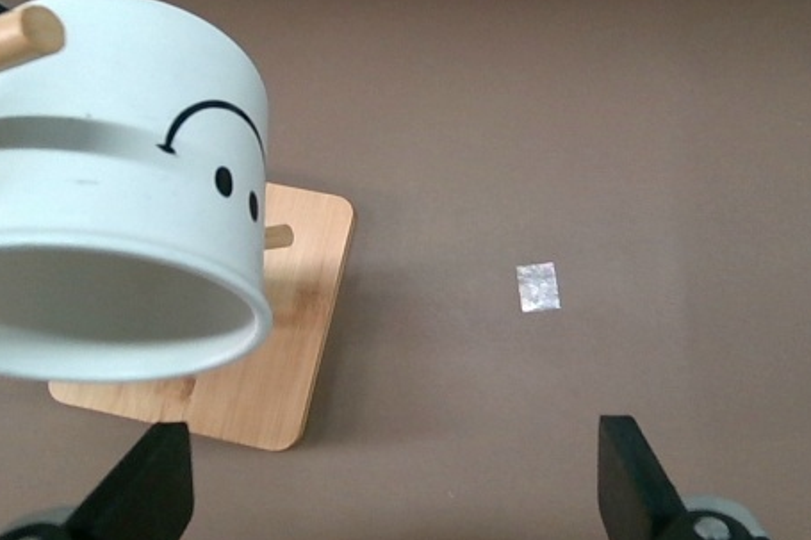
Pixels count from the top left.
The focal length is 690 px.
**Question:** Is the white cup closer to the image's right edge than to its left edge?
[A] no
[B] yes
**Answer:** A

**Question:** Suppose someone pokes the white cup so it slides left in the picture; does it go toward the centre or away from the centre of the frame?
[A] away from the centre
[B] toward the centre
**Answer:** A

